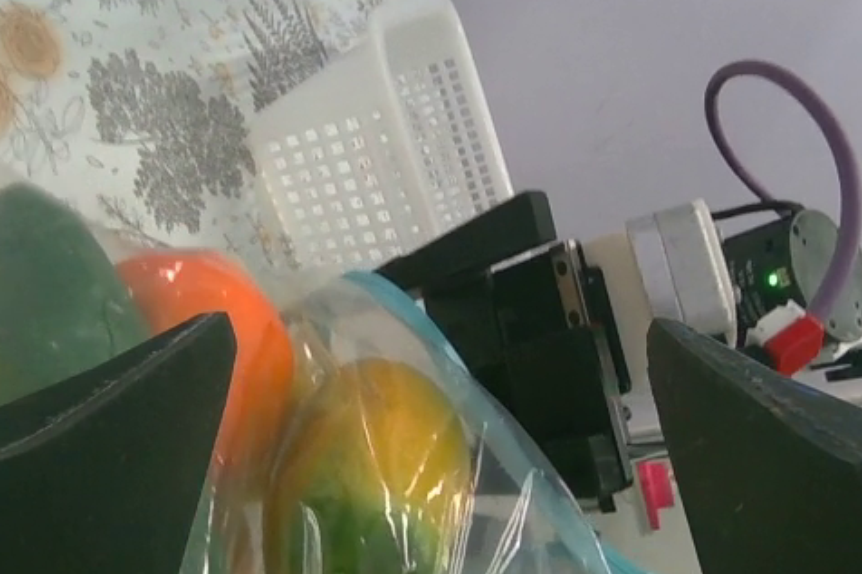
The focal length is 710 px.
If this photo were mirrored horizontally, which would appear on the left, the dark green cucumber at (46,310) or the orange fruit at (178,287)?
=> The orange fruit.
Would the centre of the photo get closer to the dark green cucumber if the dark green cucumber were nudged slightly leftward?
=> No.
A speaker who always confuses left and right asks for 'the right one' of the orange fruit at (178,287) and the yellow-green fruit at (368,500) in this picture. Which do they actually want, the yellow-green fruit at (368,500) or the orange fruit at (178,287)?
=> The orange fruit.
Viewing this photo on a small screen that starts at the top and scrolls down, which of the yellow-green fruit at (368,500) or the dark green cucumber comes into view last?
=> The yellow-green fruit.
